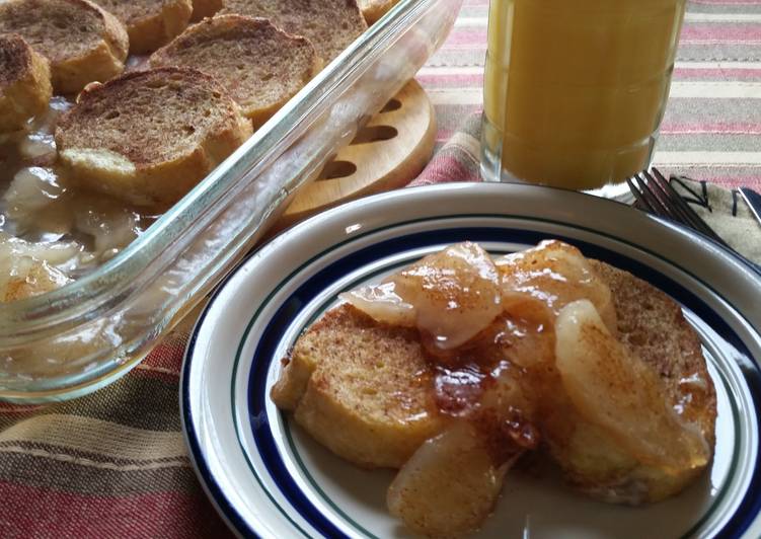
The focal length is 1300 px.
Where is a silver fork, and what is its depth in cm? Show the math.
Location: (668, 203)
Opposite edges: (630, 177), (734, 250)
Size in pixels = sqrt((734 - 630)**2 + (250 - 177)**2) = 127 px
Actual size ~ 4.7 cm
Depth = focal length * actual size / size in pixels = 1300 * 4.7 / 127 = 48.1 cm
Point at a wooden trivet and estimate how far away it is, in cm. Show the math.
Location: (374, 157)
Opposite edges: (275, 228), (433, 108)
Size in pixels = sqrt((433 - 275)**2 + (228 - 108)**2) = 198 px
Actual size ~ 8.4 cm
Depth = focal length * actual size / size in pixels = 1300 * 8.4 / 198 = 55.2 cm
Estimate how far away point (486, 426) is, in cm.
37.4
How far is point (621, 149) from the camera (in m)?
0.506
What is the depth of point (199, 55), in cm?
58.3
